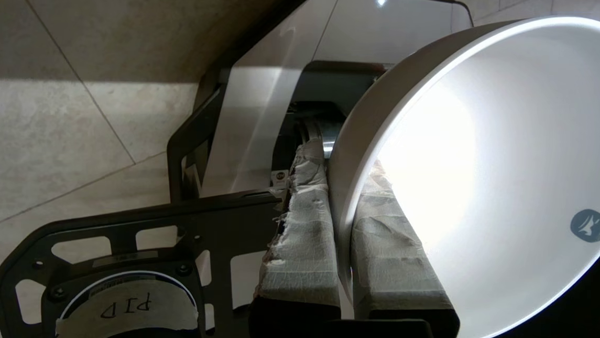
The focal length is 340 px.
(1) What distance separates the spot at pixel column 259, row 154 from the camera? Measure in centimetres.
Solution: Approximately 45.5cm.
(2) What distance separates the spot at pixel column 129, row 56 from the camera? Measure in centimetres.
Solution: Approximately 56.6cm.
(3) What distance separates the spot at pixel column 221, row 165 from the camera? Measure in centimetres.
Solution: Approximately 45.4cm.
